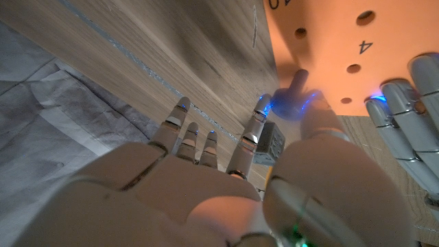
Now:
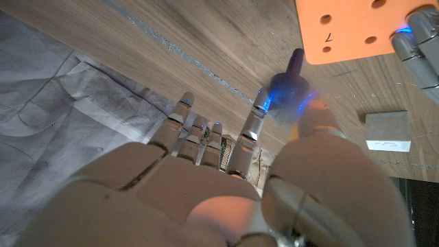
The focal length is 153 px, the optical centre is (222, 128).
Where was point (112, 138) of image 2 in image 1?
[78, 153]
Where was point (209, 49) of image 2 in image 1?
[189, 82]
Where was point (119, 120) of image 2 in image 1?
[90, 135]
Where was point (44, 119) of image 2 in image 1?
[1, 124]
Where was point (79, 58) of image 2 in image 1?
[59, 66]
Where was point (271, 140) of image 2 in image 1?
[254, 175]
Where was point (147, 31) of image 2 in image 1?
[129, 56]
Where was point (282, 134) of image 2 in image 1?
[262, 169]
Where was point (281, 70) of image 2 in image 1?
hidden
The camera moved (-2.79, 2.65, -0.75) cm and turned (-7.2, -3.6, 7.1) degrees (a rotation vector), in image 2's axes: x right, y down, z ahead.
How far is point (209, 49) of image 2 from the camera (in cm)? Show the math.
Match in image 1: (189, 82)
Lens distortion: small, but non-square pixels can throw off triangulation
Depth ≈ 25.2 cm
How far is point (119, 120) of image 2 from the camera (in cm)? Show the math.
Match in image 1: (90, 135)
Lens distortion: small
With the camera's turn undone = (90, 135) rotated by (7.2, 3.6, -7.1) degrees = (107, 131)
Shift in x = 107 - 119 = -12 px
Pixels from centre = 107 - 222 = -115 px
Depth = (focal length · move right - pixels from centre · move ahead) / shift = (153 · (-2.79) - (-115) · (-0.75)) / (-12) = (-426.87 - 86.25) / (-12) = -513.12 / (-12) = 42.8 cm
